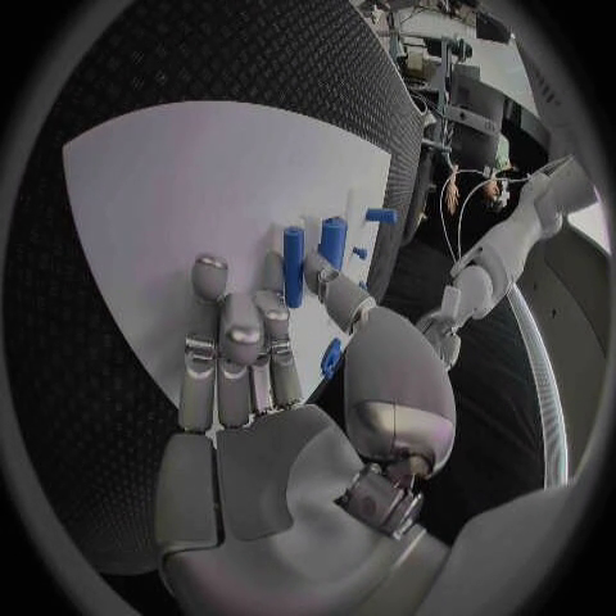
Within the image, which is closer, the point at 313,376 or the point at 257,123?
the point at 257,123

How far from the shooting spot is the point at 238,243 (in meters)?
0.106

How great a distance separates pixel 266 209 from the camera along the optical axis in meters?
0.113

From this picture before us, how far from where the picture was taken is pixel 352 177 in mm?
177

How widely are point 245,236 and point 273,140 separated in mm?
57

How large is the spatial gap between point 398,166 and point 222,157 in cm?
39.1

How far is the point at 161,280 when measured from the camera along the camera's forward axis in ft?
0.242

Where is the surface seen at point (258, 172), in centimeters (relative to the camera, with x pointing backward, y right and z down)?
(-9.6, -3.0, -6.9)

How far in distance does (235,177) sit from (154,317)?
0.266ft

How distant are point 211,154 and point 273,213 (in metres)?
0.057

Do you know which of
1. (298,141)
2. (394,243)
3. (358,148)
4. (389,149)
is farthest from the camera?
(394,243)

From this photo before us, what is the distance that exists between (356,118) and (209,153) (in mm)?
171

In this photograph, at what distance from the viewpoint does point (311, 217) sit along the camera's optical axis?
15.1 centimetres

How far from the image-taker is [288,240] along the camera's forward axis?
0.392 feet

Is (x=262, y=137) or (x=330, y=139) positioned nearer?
(x=262, y=137)

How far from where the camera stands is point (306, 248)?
0.525 feet

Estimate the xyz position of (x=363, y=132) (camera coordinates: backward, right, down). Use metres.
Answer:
(-0.167, 0.074, -0.174)

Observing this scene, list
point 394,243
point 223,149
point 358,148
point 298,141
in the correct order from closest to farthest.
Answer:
point 223,149 < point 298,141 < point 358,148 < point 394,243

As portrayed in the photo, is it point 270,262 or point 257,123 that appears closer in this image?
point 257,123

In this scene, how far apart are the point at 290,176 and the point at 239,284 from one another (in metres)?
0.075

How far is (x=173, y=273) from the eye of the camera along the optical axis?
7.9cm

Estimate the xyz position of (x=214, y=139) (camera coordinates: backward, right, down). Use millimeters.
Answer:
(-68, -48, -71)

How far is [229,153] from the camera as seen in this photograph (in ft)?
0.253
